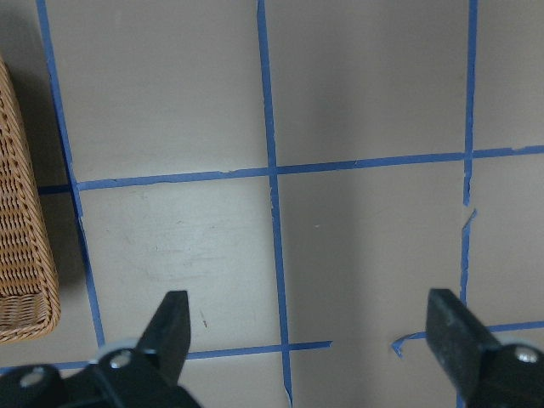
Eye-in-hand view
Of the two, the surface at x=467, y=351 and the surface at x=297, y=155, the one nearest the camera is the surface at x=467, y=351.
Along the camera's viewing axis, the surface at x=332, y=183 is 0.485 m out.
Between the surface at x=524, y=357 and the surface at x=206, y=62, the greater distance from the camera belongs to the surface at x=206, y=62.
Seen from the camera, the surface at x=175, y=378 lies at a depth of 0.127 m.
